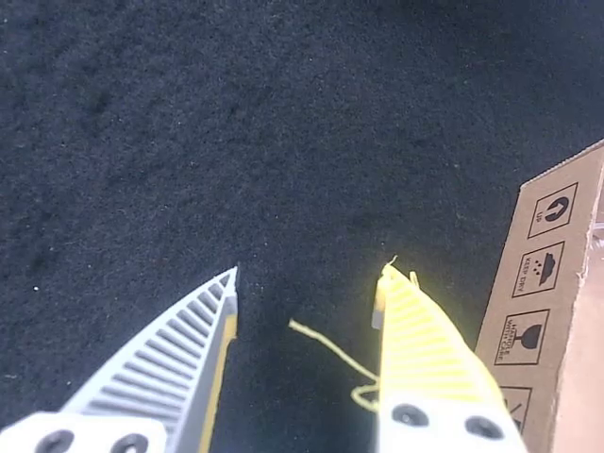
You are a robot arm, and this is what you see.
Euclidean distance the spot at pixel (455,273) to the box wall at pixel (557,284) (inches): 2
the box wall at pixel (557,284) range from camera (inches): 7
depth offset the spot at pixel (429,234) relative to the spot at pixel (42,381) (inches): 2
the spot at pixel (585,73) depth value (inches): 11
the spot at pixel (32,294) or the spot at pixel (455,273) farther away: spot at pixel (455,273)
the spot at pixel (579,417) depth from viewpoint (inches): 8
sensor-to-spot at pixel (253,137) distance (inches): 8
